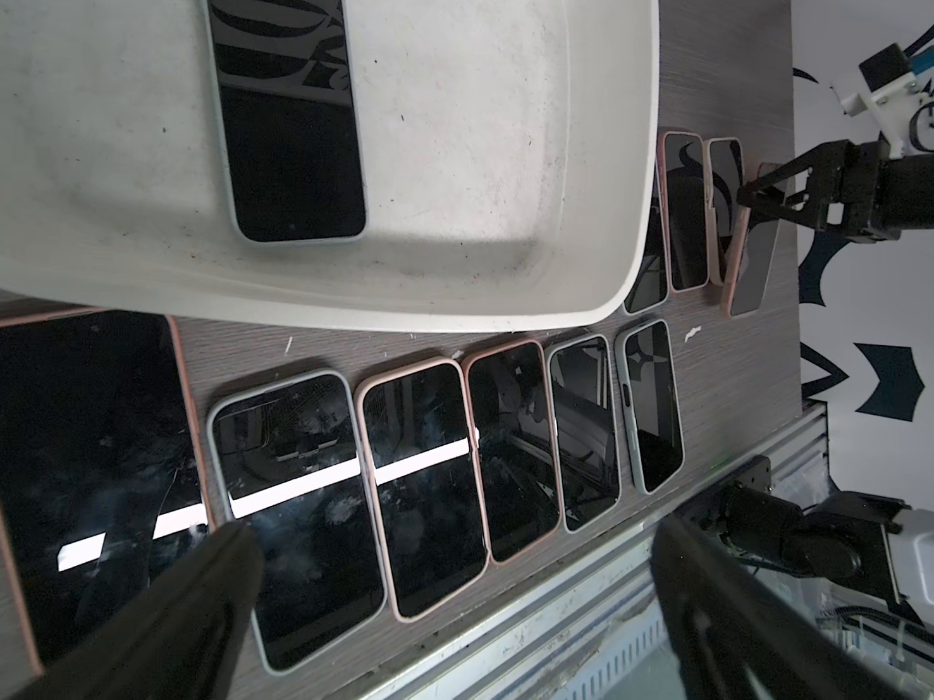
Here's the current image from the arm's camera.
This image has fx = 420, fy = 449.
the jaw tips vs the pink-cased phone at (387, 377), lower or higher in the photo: lower
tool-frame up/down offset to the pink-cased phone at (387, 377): down: 0.066 metres
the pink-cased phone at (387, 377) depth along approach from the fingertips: 0.155 metres
